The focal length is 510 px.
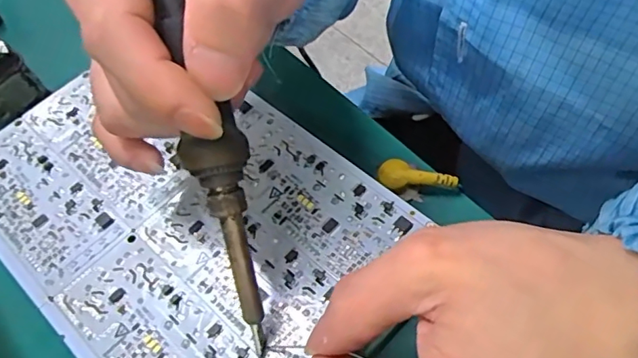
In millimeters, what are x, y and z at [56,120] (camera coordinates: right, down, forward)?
(-133, -28, 282)

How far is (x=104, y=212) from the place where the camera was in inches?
9.59

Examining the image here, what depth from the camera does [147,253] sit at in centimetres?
22.9

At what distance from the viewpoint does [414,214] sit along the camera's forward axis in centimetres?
21.6

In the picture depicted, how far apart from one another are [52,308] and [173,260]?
0.170 feet

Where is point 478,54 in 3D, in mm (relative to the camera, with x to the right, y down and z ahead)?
(80, -61, 251)

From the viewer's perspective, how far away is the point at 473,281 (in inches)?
5.38

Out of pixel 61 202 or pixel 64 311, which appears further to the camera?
pixel 61 202

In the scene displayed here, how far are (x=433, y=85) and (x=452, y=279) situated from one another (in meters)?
0.186

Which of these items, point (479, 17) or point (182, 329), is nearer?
point (182, 329)

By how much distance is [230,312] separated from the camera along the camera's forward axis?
207 millimetres

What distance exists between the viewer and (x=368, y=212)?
0.725 ft

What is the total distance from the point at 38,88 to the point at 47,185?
0.292 feet

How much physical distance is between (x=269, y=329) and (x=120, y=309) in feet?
0.211

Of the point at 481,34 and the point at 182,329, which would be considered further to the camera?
the point at 481,34

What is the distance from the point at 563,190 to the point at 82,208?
0.845ft

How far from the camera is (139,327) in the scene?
21.0 cm

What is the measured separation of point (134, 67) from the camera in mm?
159

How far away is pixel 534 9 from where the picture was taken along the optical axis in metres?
0.224

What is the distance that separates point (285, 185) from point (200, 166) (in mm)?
67

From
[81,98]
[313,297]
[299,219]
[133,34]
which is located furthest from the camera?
[81,98]

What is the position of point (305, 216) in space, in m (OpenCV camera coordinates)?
(-0.005, 0.017, 0.225)

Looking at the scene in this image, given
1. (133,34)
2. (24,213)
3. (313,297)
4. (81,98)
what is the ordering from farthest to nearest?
1. (81,98)
2. (24,213)
3. (313,297)
4. (133,34)
